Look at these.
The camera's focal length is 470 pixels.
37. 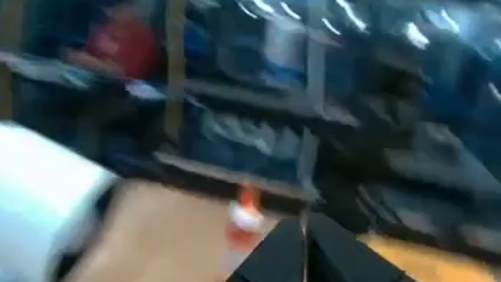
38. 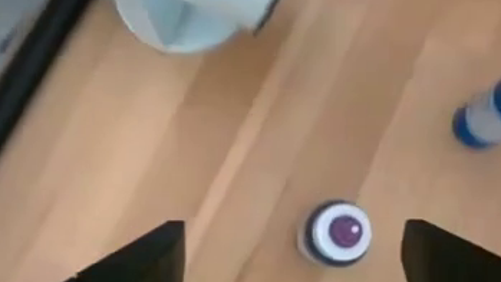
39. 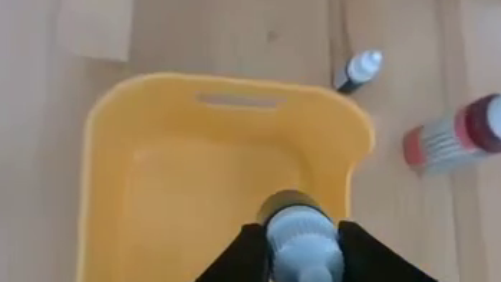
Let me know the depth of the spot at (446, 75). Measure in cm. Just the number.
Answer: 36.9
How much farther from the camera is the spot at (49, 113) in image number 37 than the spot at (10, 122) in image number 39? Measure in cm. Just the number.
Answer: 177.9
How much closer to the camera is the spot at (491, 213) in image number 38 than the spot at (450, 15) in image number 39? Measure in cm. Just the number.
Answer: 7.1
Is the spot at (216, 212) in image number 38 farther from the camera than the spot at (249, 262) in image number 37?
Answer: yes
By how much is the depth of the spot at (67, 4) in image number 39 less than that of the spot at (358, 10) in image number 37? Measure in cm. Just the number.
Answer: 85.3
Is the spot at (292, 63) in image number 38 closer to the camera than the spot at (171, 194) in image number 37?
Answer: yes
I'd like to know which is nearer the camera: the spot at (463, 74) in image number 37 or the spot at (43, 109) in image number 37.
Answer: spot at (463, 74) in image number 37
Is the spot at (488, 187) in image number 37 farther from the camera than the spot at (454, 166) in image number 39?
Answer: yes
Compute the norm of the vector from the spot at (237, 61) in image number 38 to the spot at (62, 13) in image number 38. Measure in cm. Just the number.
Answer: 13.0
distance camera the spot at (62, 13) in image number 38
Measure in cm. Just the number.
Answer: 33.7
